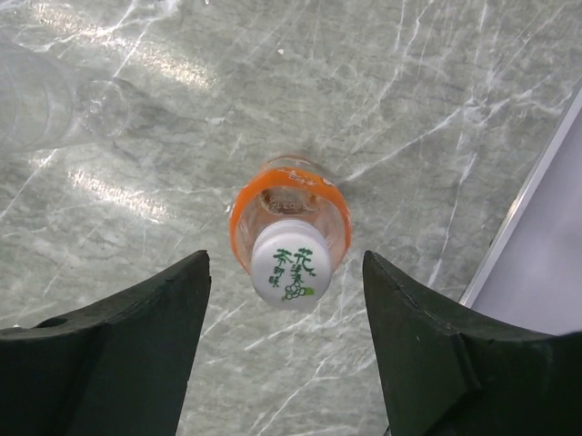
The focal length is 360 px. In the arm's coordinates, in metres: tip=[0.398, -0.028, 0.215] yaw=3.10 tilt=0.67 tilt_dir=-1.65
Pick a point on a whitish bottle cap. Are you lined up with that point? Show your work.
Whitish bottle cap: at (292, 270)
Spot straight below the gripper: (284, 260)
Gap right in the image ≈ 0.002 m
Gap up in the image ≈ -0.004 m
Image right, in the arm's axes = (cos(yaw), sin(yaw)) = (cos(3.10), sin(3.10)) = (-0.999, 0.042)
Image up, in the arm's axes = (-sin(yaw), cos(yaw)) = (-0.042, -0.999)
Move = gap right * image right + gap up * image up = 0.002 * (-0.999, 0.042) + (-0.004) * (-0.042, -0.999) = (-0.002, 0.004) m
Target = tip + move = (0.398, -0.028) + (-0.002, 0.004) = (0.396, -0.024) m
Length of the move = sqrt((-0.002)^2 + 0.004^2) = 0.004 m
Lined up (within 0.02 m)? 0.004 < 0.02, so yes
